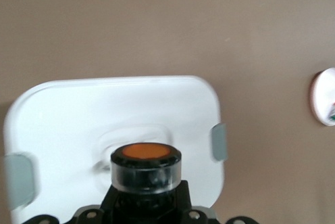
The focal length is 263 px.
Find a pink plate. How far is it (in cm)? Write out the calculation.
Pixel: (329, 95)
Endpoints: (330, 68), (330, 125)
Size in pixels = 125 - 68 = 57 px
Real size ≈ 18.4 cm
Distance = focal length · real size / size in pixels = 263 · 18.4 / 57 = 84.9 cm
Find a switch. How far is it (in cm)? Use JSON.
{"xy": [145, 166], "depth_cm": 11.7}
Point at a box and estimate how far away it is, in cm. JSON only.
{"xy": [75, 115], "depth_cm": 34.7}
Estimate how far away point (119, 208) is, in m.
0.127
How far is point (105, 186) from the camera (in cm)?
36.5
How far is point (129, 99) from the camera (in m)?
0.385
